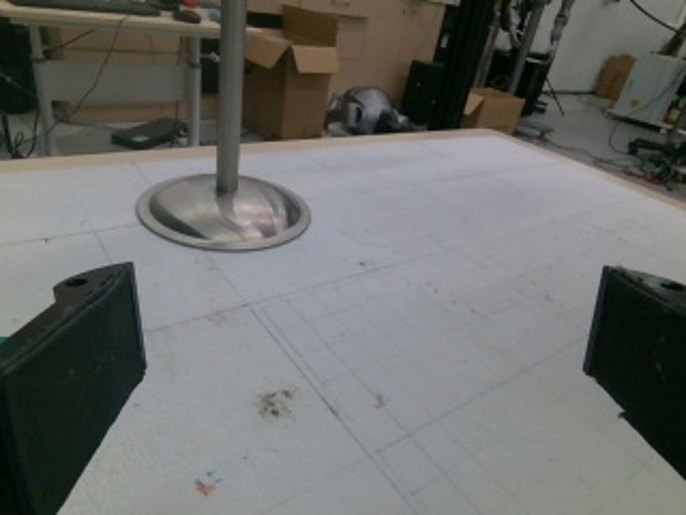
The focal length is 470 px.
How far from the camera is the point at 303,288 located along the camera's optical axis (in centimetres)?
32.6

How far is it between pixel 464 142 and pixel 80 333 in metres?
0.737

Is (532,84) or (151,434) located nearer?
(151,434)

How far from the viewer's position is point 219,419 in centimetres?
22.2

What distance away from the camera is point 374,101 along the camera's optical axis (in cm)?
270.7

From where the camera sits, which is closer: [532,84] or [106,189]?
[106,189]

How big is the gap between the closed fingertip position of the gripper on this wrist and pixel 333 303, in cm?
20.5

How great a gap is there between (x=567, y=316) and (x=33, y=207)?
16.72 inches

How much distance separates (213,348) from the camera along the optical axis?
0.262m

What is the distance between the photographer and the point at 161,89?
6.575 ft

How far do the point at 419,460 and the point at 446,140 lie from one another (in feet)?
1.957

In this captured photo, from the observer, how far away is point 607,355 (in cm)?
9.1

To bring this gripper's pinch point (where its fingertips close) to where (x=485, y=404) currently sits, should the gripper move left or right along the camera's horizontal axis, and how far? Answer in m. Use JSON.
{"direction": "right", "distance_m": 0.075}

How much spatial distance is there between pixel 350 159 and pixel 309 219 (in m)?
0.193

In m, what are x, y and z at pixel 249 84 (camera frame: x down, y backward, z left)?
(-0.961, -2.564, 0.522)

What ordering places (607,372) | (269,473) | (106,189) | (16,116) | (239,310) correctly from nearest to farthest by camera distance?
(607,372)
(269,473)
(239,310)
(106,189)
(16,116)

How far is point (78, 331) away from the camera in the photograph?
6.9 cm

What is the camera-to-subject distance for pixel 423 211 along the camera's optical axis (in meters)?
0.480

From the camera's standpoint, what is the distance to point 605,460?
0.798 feet

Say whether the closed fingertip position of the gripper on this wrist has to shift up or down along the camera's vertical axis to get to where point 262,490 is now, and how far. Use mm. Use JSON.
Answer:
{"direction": "down", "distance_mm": 91}

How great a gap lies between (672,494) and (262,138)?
8.273 feet

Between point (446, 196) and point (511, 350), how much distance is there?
0.836 feet

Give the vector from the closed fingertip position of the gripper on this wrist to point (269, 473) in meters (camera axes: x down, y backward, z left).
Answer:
(0.088, -0.089, 0.036)

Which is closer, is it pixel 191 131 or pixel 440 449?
pixel 440 449

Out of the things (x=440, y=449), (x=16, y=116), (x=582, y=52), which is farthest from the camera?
(x=582, y=52)

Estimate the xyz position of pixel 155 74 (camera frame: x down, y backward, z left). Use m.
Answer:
(-0.791, -1.958, 0.810)

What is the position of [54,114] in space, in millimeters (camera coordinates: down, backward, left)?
(-701, -2201, 1419)
